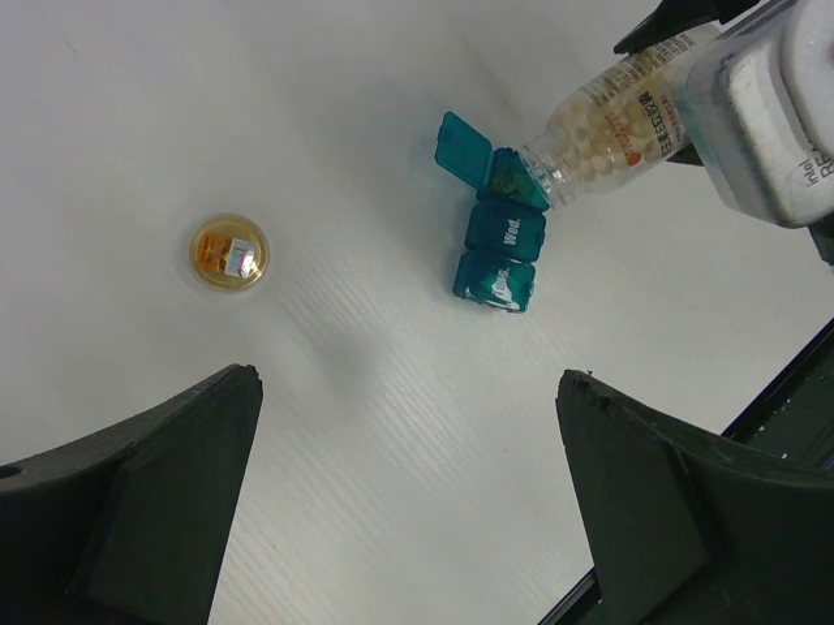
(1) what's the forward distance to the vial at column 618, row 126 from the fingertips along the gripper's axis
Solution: Looks like 12.7 centimeters.
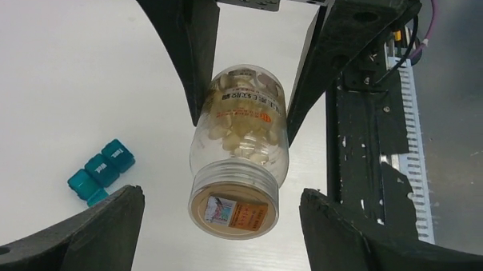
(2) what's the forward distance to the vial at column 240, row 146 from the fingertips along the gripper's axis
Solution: Looks like 1.2 centimeters.
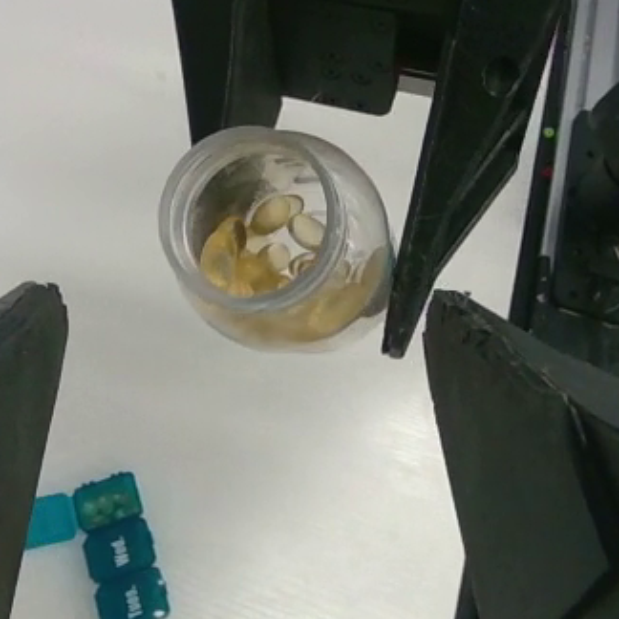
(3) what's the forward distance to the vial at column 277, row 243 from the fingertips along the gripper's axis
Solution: Looks like 1.7 centimeters.
